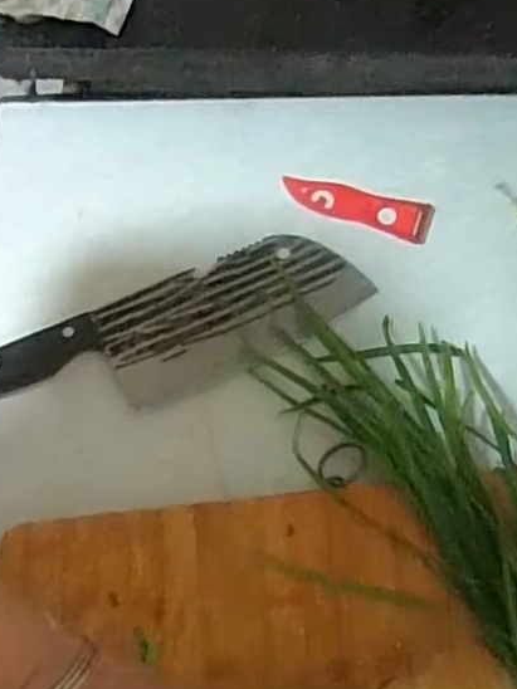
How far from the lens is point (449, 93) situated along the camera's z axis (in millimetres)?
587

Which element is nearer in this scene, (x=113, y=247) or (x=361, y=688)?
(x=361, y=688)

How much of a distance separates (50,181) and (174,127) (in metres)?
0.098

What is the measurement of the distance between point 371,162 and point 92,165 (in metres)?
0.202

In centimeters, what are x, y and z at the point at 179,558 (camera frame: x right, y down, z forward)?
(-4.4, 12.1, 46.6)

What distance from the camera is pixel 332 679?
0.440m

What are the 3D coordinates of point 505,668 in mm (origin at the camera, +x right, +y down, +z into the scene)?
(133, 174, 431)

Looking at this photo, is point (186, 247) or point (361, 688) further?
point (186, 247)

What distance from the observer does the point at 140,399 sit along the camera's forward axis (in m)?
0.525

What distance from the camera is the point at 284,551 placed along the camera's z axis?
1.520 feet

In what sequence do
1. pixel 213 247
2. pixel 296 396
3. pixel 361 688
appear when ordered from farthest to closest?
1. pixel 213 247
2. pixel 296 396
3. pixel 361 688

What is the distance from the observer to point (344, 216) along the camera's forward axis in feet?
1.857

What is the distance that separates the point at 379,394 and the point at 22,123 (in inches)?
13.07

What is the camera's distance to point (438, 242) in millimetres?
548

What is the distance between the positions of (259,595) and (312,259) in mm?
222

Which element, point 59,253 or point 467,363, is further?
point 59,253

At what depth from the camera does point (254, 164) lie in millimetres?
588

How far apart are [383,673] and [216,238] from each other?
298 millimetres

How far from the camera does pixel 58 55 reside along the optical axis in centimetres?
56.1

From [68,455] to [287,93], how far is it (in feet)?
0.988

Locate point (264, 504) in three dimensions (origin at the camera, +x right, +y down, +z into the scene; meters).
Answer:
(0.004, 0.092, 0.471)

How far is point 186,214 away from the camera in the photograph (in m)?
0.582

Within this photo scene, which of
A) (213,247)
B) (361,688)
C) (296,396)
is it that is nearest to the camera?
(361,688)
